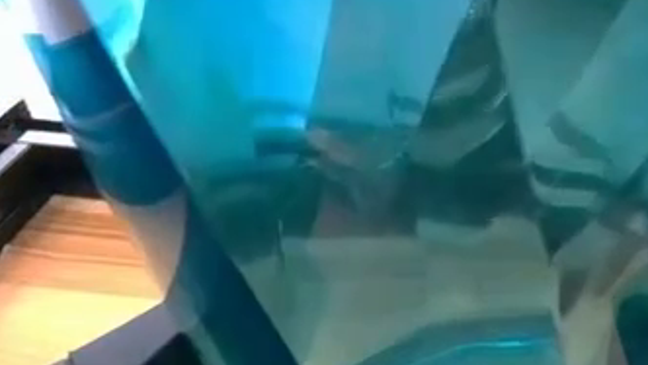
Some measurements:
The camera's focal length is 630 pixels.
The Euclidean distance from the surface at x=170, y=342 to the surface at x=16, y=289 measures 0.12 metres.
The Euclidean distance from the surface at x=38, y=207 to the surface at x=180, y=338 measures 0.14 metres.
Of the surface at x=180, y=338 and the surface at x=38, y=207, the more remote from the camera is the surface at x=38, y=207.
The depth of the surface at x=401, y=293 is 0.07 metres.
